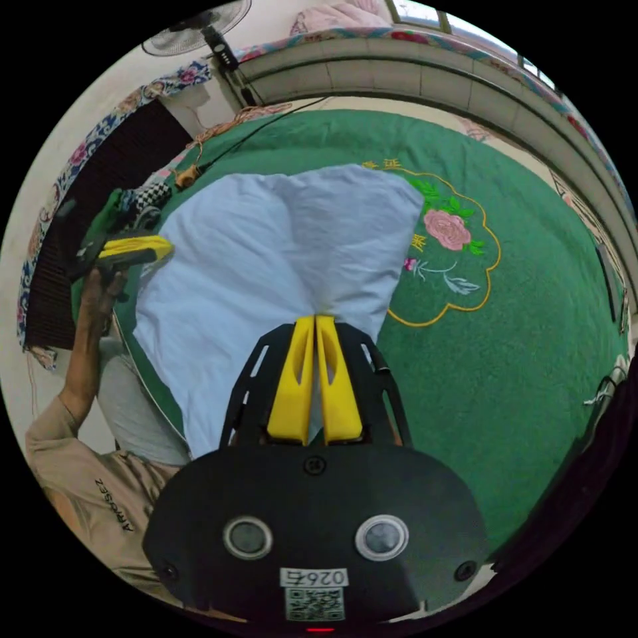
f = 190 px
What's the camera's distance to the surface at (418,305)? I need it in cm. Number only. 21.8
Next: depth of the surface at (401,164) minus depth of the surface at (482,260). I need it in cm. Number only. 6.3
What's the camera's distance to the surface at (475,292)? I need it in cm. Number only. 19.9
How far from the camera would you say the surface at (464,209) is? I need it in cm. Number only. 22.0
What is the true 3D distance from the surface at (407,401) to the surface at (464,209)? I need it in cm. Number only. 31.4
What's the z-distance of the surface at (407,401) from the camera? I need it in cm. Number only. 19.9
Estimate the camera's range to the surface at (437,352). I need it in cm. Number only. 20.1
